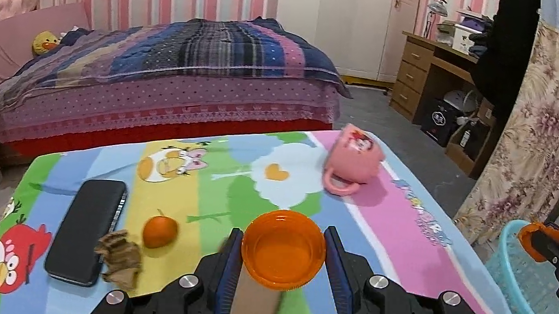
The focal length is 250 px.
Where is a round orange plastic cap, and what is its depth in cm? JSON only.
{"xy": [283, 255], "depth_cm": 11.1}
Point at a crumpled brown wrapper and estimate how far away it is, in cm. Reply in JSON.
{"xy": [120, 259], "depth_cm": 20.0}
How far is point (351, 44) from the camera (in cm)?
226.3
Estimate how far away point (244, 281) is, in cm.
22.5
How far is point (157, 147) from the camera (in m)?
0.369
